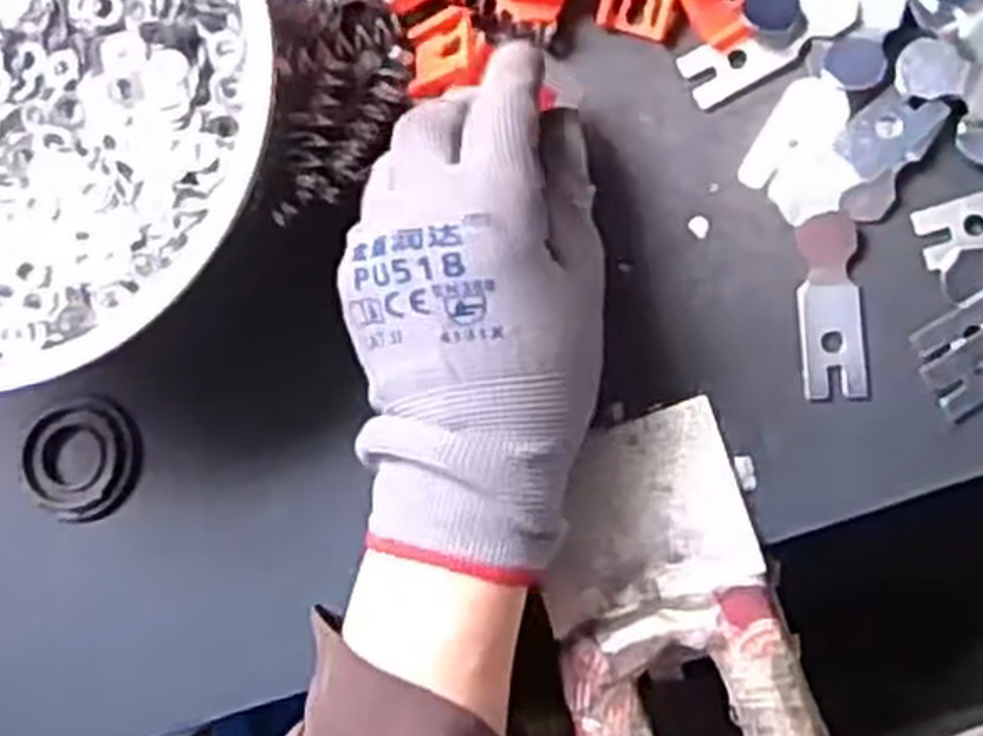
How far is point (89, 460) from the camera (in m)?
0.416
